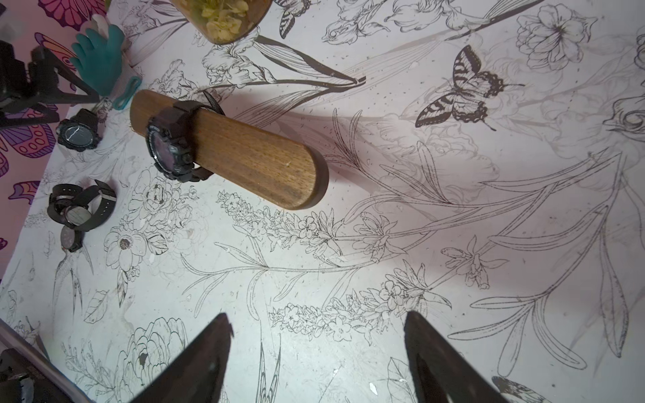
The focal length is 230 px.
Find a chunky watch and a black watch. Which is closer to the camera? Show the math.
Chunky watch: at (68, 210), depth ~ 35.2 cm
Black watch: at (169, 140), depth ~ 19.7 cm
Compare the depths: 19.7 < 35.2
Closer to the camera: black watch
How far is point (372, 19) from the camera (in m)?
0.274
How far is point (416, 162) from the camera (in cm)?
22.2
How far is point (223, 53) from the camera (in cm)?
35.7
